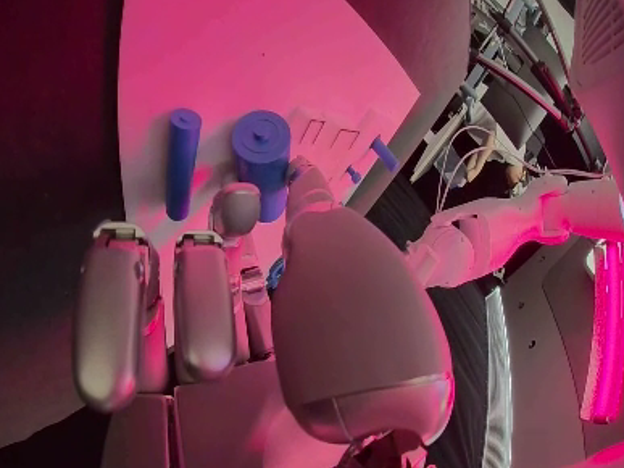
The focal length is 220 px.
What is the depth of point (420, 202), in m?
2.139
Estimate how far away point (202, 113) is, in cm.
9.8
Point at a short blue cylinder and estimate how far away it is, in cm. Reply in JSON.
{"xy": [258, 139], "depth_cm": 11.5}
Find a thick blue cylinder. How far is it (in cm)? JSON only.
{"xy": [184, 123], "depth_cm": 8.1}
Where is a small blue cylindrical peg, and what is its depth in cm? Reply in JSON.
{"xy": [379, 147], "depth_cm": 26.1}
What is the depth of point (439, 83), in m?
0.321
